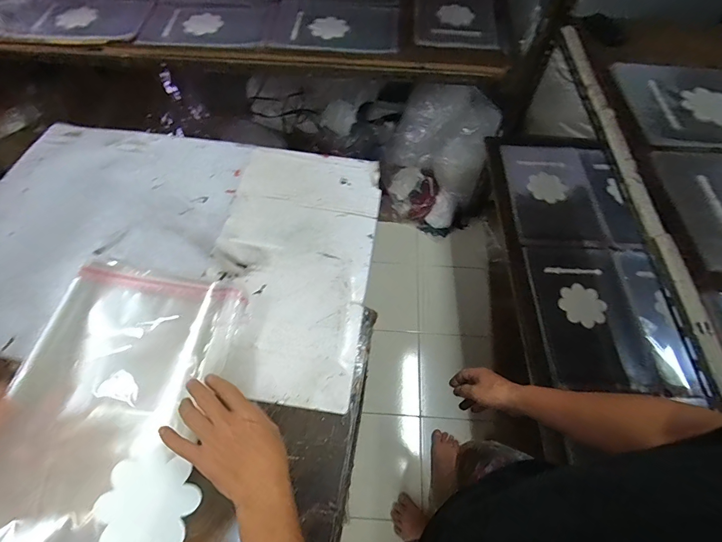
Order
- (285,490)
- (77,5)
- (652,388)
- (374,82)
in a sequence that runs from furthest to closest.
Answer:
(374,82)
(77,5)
(652,388)
(285,490)

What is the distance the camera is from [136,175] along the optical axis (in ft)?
2.329

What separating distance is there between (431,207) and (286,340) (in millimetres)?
1206

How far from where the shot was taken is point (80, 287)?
55.5 cm

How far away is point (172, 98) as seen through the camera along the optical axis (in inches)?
71.18

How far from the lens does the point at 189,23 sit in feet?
3.994

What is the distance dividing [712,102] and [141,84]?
2.143m

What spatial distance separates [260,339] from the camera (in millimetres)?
546

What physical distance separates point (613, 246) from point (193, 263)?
1088 millimetres

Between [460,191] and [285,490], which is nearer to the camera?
[285,490]

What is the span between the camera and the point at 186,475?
435mm

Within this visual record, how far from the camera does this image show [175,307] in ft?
1.734

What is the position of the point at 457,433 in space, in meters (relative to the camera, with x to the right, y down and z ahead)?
(0.321, 0.540, 1.225)

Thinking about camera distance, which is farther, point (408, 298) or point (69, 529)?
point (408, 298)

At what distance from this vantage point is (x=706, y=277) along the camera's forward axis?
56.6cm

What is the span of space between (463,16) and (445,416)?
4.358ft

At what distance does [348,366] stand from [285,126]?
1.518m

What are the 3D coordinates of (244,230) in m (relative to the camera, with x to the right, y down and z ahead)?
(-0.203, -0.070, 0.641)

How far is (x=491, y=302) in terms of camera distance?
144.9 cm

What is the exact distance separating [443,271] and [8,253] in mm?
1316

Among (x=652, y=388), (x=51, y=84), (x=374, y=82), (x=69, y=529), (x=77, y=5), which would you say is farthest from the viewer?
(x=51, y=84)

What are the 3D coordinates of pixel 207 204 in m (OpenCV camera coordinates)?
(-0.279, -0.121, 0.668)

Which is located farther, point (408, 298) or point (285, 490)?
point (408, 298)
